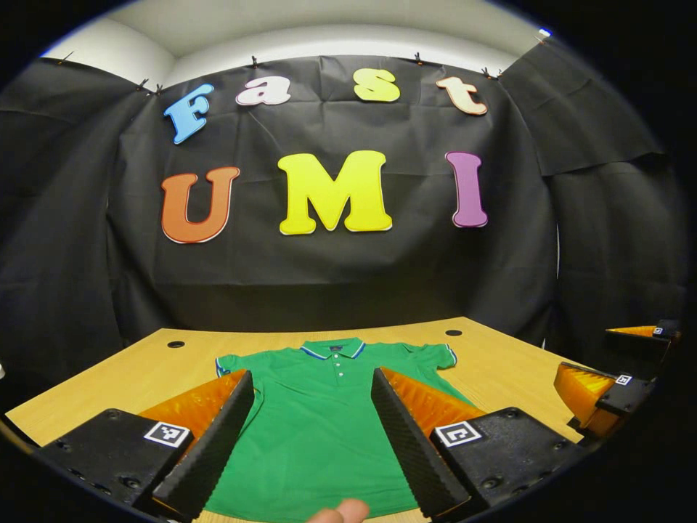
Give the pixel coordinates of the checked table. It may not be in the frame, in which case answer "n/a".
n/a
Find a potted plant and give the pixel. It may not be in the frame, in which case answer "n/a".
n/a
